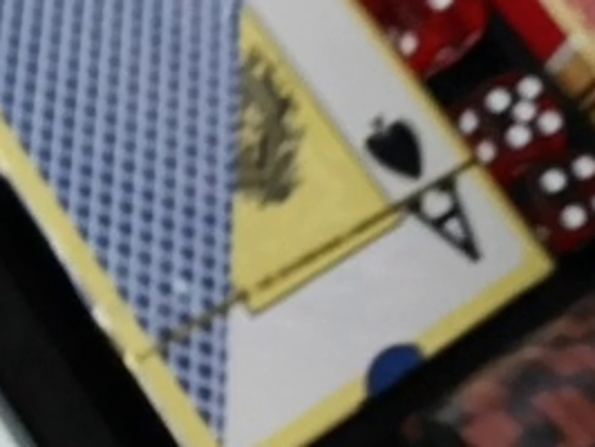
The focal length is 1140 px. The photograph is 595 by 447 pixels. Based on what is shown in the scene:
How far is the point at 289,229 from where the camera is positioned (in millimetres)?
168

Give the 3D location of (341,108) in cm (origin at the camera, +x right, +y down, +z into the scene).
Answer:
(0.7, -1.8, 17.8)

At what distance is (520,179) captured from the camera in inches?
7.37

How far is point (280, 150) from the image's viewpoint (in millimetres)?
172

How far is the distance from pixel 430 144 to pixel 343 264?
1.02 inches

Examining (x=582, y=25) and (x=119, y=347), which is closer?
(x=119, y=347)

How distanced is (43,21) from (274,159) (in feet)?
0.135

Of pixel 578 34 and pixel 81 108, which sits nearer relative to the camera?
pixel 81 108

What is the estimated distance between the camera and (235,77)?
175 mm

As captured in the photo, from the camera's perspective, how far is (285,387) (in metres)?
0.160

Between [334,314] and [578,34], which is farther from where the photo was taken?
[578,34]

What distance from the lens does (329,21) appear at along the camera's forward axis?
184 millimetres

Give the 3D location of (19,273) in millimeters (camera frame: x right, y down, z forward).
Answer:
(-39, 7, 159)

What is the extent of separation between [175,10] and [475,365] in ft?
0.236

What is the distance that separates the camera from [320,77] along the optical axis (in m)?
0.179

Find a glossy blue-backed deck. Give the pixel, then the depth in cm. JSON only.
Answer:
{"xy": [200, 159], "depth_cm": 16.9}

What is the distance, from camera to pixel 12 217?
6.36 inches

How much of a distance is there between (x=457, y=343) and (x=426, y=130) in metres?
0.034
